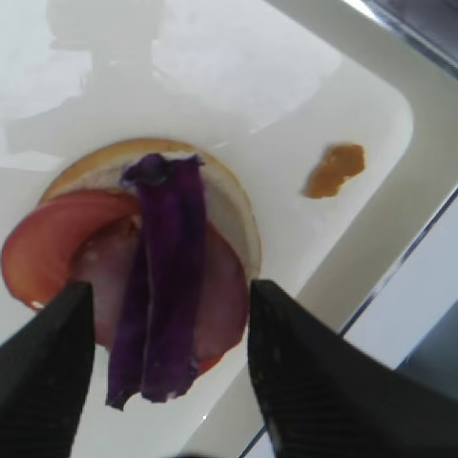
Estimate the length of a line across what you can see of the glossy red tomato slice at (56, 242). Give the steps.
Actual span: about 5.3 cm
Edges: (6, 286), (115, 193)
Span in pixels = sqrt((115 - 6)^2 + (286 - 193)^2) = 143 px
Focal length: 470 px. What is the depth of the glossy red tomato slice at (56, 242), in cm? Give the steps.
Distance from the camera = focal length * actual span / span in pixels = 470 * 5.3 / 143 = 17.4 cm
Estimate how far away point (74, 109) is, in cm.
16.5
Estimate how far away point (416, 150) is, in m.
0.182
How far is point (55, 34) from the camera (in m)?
0.155
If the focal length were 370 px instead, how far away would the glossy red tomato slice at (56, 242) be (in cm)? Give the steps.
Distance from the camera = focal length * actual span / span in pixels = 370 * 5.3 / 143 = 13.7 cm
